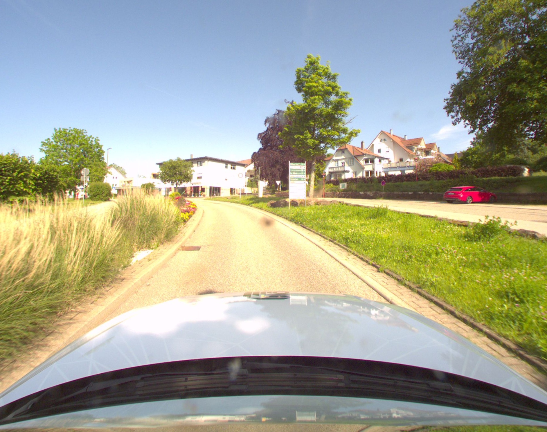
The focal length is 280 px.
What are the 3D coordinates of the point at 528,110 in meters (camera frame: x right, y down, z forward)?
(18.10, -7.46, 20.10)

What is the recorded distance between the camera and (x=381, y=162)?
57.7 m

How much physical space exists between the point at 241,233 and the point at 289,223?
2875 millimetres

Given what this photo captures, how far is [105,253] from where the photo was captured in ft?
12.6

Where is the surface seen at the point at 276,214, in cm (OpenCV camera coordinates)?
(14, -15, 1548)

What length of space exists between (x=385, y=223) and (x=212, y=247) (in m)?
4.88

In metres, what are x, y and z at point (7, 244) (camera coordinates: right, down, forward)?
(-2.18, 0.22, 2.25)

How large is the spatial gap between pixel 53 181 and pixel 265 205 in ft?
47.2

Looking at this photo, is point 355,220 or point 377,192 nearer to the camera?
point 355,220

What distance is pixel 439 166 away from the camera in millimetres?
44449

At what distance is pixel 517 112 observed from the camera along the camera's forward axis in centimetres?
2157

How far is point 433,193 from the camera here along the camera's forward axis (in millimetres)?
31260

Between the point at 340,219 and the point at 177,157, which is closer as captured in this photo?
the point at 340,219

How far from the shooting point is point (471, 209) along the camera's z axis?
18495mm

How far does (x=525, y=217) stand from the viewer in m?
13.7

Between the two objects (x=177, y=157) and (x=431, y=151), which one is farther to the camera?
(x=431, y=151)

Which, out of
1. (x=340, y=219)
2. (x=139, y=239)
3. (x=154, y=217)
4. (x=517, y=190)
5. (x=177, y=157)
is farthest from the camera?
(x=177, y=157)

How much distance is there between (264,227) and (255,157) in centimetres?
4685

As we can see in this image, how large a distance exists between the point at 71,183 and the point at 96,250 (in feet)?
151

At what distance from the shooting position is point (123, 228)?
4572mm

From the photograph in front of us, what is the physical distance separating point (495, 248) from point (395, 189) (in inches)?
1313

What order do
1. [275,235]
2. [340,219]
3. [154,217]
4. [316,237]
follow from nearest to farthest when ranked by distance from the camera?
[154,217], [316,237], [275,235], [340,219]

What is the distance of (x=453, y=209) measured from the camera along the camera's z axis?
18.0 m
